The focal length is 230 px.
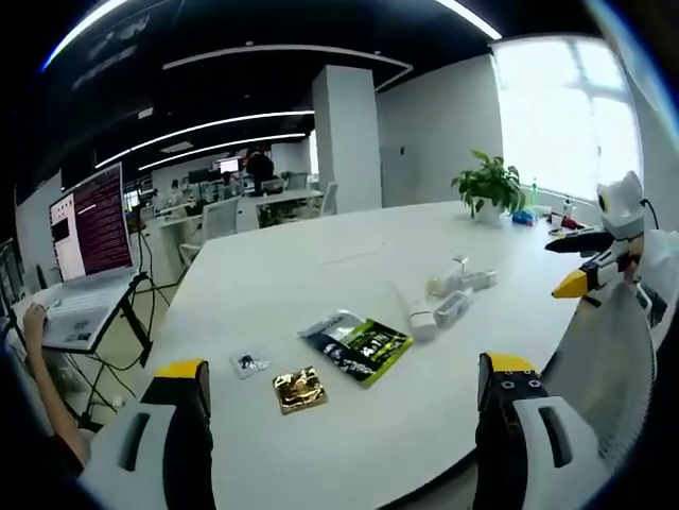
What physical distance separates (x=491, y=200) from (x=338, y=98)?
2.663 m

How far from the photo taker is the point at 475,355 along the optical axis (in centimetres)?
28.0

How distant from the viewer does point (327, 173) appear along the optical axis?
3111 mm

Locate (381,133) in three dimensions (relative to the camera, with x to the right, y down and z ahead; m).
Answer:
(0.704, -2.279, 3.733)

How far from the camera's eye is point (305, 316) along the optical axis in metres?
0.427

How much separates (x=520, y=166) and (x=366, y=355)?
2628mm

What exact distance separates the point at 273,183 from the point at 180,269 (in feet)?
6.032

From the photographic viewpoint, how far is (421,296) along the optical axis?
44.7 centimetres

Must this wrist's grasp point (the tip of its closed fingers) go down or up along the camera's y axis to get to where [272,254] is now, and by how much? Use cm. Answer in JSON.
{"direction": "up", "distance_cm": 5.3}

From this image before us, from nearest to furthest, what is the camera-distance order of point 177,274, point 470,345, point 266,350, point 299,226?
point 470,345
point 266,350
point 299,226
point 177,274

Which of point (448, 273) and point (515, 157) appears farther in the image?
point (515, 157)

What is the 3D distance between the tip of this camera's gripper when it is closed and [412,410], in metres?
0.189

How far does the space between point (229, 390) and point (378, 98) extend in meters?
4.698

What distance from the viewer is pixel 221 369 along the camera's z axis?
0.954ft

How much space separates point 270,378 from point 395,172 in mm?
3887

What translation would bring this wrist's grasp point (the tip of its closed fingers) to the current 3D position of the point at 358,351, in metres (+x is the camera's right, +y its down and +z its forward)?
(0.024, 0.097, 0.199)

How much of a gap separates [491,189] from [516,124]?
6.008 feet

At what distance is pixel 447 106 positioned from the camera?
91.99 inches

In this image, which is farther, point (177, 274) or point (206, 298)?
point (177, 274)

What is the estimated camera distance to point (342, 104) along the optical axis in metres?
2.603

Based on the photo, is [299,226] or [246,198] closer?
[299,226]

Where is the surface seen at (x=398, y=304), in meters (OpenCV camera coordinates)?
(0.110, 0.099, 0.436)

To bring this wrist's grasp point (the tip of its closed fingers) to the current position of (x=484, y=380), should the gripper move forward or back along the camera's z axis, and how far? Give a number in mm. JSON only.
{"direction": "back", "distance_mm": 44}

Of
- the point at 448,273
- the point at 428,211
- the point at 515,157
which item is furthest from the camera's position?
the point at 515,157

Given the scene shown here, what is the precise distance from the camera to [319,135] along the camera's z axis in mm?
3050

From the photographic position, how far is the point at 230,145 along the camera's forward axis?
16.330 feet

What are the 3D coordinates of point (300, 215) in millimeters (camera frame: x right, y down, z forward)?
(-667, -618, 3398)
